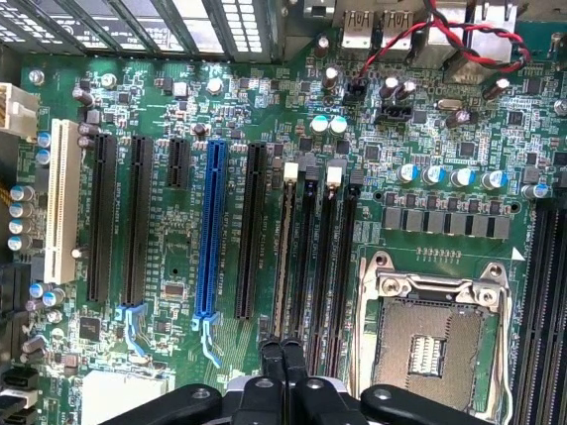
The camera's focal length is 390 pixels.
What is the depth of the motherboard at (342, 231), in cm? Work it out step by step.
Actual size ≈ 27.3 cm
Opposite edges: (11, 246), (535, 223)
Size in pixels = √((535 − 11)² + (246 − 223)²) = 525 px
Distance from the camera = focal length × actual size / size in pixels = 390 × 27.3 / 525 = 20.3 cm
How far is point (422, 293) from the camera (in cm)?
19.8
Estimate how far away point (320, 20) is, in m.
0.181
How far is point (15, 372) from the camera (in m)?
0.221
